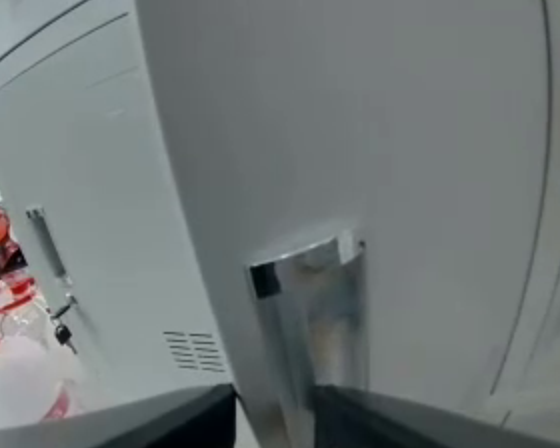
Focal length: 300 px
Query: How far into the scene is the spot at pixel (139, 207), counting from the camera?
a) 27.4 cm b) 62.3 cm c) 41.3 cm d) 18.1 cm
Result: a
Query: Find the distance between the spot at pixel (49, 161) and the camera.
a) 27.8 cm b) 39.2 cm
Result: a
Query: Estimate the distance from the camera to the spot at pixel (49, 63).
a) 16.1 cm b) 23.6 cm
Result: b
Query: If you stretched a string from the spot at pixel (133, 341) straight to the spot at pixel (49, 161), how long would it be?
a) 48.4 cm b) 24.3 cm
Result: b
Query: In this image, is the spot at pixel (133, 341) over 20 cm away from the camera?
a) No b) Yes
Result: b
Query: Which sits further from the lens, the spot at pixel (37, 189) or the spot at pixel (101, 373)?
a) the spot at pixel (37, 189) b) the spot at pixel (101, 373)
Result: b
